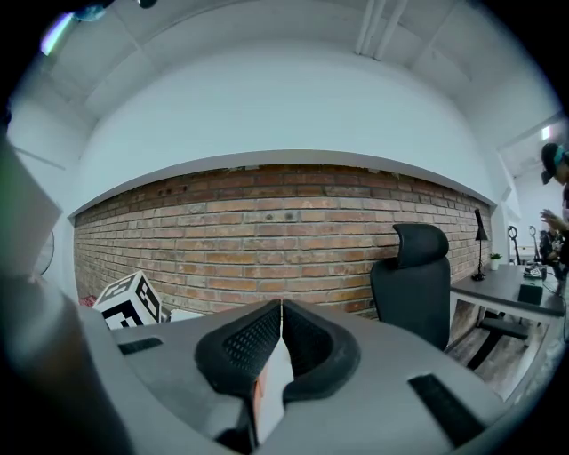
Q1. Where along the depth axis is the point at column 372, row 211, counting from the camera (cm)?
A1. 55.4 centimetres

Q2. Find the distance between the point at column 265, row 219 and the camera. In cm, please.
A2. 55.7 centimetres

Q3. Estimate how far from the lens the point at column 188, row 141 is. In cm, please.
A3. 45.6 centimetres

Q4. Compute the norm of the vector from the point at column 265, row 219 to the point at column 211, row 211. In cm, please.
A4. 25.5 centimetres

